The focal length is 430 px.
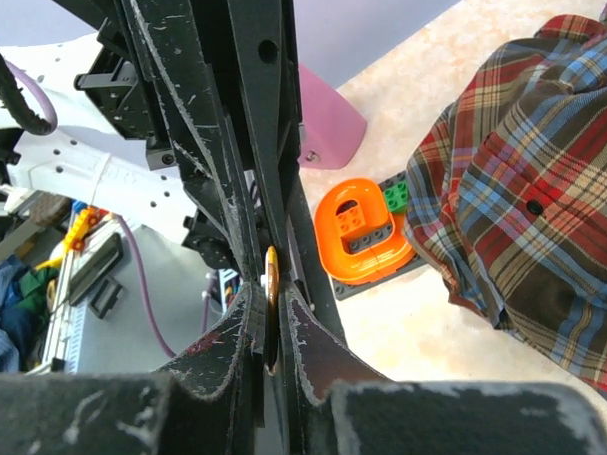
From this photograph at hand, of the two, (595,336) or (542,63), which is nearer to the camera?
(595,336)

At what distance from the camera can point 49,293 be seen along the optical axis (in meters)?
1.08

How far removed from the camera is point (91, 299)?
0.81 meters

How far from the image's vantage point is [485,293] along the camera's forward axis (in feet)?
1.24

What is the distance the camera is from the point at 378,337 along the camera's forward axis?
18.24 inches

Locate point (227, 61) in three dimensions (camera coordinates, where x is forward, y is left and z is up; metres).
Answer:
(0.158, 0.028, 0.061)

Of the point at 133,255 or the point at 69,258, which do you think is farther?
the point at 69,258

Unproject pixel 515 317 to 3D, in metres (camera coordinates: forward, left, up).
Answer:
(0.325, -0.156, -0.067)

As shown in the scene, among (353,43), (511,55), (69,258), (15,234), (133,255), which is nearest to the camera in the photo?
(511,55)

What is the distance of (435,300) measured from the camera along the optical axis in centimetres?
44.8

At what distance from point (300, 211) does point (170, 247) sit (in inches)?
10.80

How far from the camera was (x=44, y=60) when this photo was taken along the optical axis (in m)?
0.32

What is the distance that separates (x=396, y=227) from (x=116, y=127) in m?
0.30

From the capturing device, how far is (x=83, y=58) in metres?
0.31

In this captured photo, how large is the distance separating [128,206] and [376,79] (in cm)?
41.6

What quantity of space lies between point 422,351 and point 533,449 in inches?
16.74

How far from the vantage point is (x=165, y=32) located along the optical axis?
14.7 cm

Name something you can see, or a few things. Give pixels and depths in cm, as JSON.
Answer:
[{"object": "shirt", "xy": [580, 188], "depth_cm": 29.3}]
